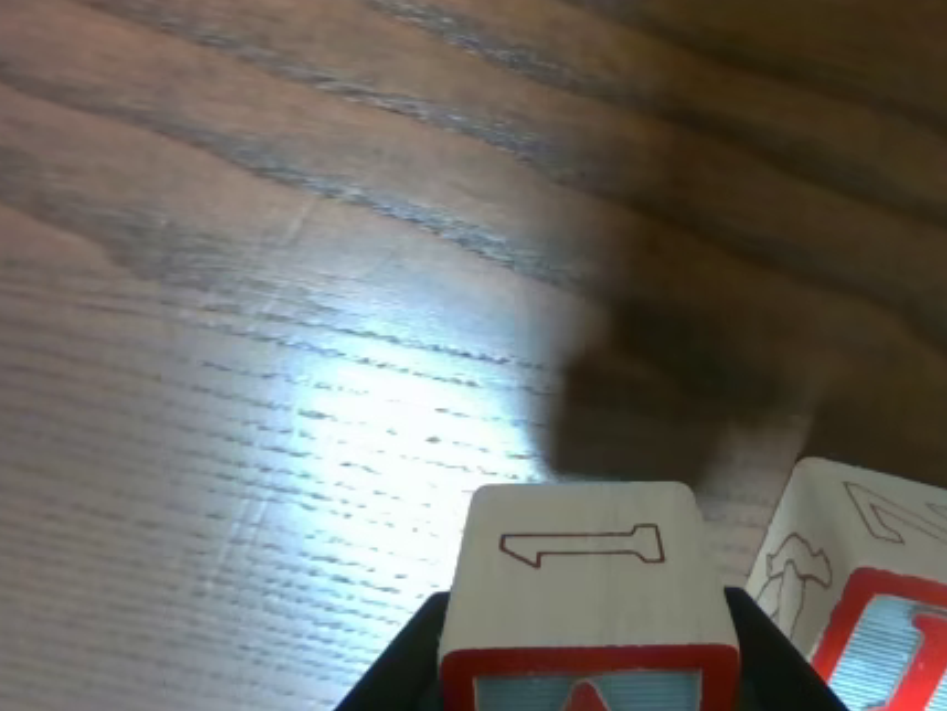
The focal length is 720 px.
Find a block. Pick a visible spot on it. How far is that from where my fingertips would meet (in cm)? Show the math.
Where the fingertips would meet: pixel (576, 648), depth ≈ 9.5 cm
Block: pixel (588, 650), depth ≈ 7.2 cm
Ahead = object depth - fingertip depth = 7.2 - 9.5 = -2.3 cm
Right of the fingertips ≈ 0.1 cm
Down from the fingertips ≈ -0.8 cm
Distance = √(ahead² + right² + down²) = √((-2.3)² + 0.1² + (-0.8)²) = 2.4 cm
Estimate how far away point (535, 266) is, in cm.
11.2
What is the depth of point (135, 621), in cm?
14.1
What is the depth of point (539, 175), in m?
0.107
